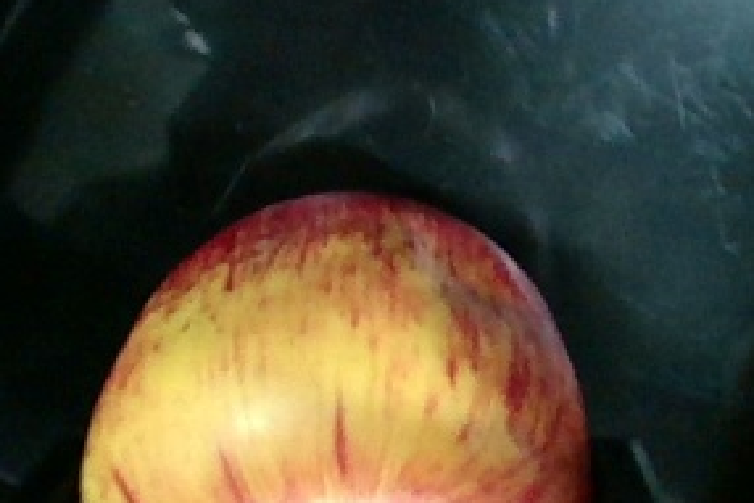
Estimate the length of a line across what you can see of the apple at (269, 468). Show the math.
Real span ≈ 6.5 cm
Opposite edges: (83, 468), (586, 468)
Span in pixels = 586 − 83 = 503 px
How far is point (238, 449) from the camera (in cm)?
11.9
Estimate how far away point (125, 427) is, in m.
0.127
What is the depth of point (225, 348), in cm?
12.5
